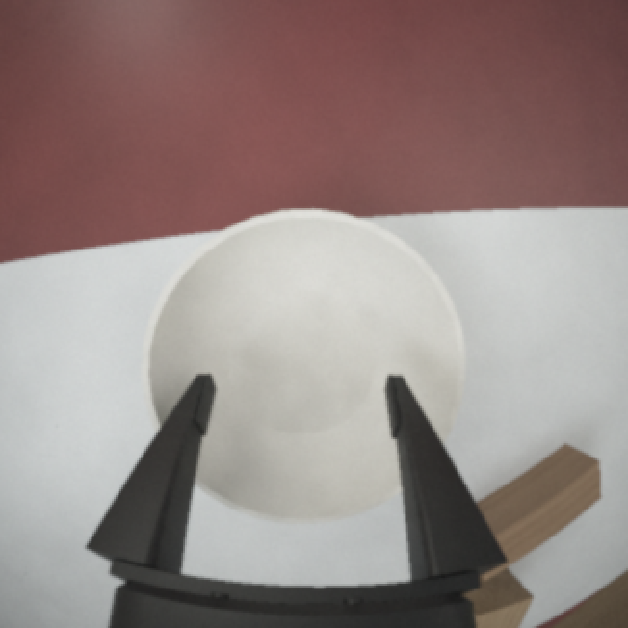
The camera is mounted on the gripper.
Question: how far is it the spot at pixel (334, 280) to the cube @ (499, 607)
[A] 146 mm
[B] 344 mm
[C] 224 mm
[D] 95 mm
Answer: [C] 224 mm

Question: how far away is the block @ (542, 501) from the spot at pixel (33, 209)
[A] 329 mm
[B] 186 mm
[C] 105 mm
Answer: [A] 329 mm

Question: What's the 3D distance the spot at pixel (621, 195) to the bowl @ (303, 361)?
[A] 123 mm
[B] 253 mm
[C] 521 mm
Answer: [B] 253 mm

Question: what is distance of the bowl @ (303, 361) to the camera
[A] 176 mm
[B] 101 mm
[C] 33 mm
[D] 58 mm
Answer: [A] 176 mm

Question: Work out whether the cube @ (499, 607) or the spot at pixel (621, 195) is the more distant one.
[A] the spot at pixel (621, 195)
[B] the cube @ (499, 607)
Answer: [A] the spot at pixel (621, 195)

